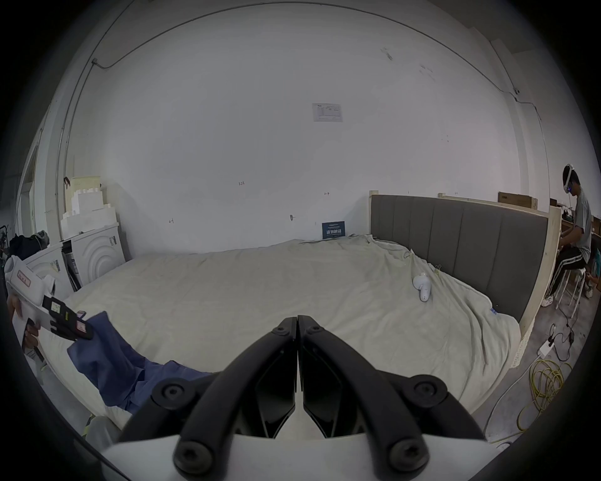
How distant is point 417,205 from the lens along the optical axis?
0.687 meters

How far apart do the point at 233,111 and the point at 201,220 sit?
2.834 ft

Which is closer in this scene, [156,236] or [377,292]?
[377,292]

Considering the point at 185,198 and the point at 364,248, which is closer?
the point at 364,248

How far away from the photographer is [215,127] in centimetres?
104.4

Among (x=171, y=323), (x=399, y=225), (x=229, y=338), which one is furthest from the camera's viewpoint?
(x=399, y=225)

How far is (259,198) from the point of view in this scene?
3.983ft

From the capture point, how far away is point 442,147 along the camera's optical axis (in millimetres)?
1222

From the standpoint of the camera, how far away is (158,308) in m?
0.487

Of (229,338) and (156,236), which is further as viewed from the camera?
(156,236)

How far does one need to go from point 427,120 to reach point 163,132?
92.25 inches

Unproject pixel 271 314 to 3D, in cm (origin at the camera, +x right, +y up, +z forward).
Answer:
(-8.7, -21.7, 49.6)

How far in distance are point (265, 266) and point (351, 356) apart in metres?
0.810

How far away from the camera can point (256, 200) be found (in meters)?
1.216

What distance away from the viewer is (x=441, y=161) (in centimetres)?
125.8

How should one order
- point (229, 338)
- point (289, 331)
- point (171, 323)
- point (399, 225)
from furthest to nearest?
point (399, 225), point (171, 323), point (229, 338), point (289, 331)

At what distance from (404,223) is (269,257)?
73.5cm

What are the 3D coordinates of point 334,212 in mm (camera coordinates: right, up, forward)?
(252, 214, 1291)

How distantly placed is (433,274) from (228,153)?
1.381 metres

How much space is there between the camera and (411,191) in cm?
130.7

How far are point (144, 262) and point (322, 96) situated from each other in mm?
1813

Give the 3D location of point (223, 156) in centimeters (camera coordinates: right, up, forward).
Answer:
(-55.1, 60.5, 111.2)

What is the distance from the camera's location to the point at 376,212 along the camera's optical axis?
1118mm
